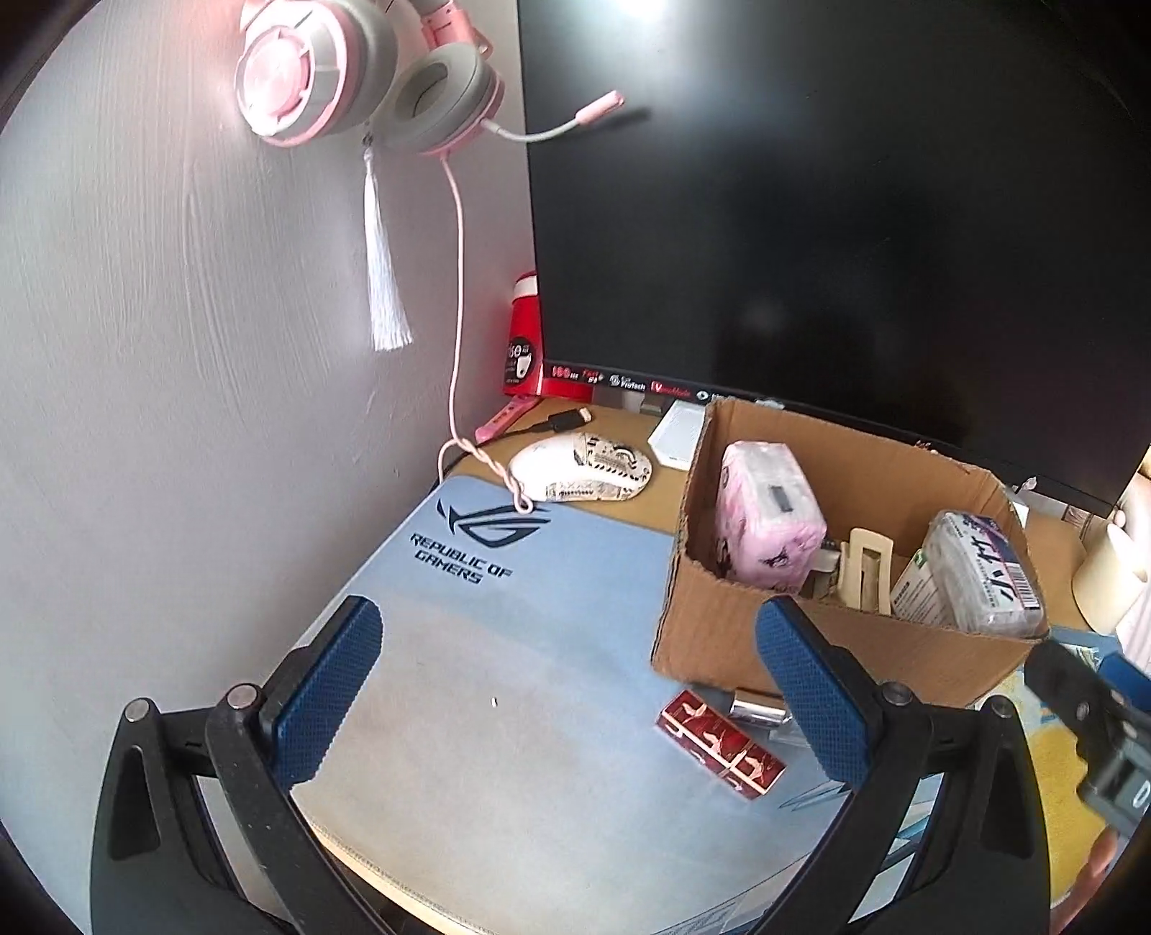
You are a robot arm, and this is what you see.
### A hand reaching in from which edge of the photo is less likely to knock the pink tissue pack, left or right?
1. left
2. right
1

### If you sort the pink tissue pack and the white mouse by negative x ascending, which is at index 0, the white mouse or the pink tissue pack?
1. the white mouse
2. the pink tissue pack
2

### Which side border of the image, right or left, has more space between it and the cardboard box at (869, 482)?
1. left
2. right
1

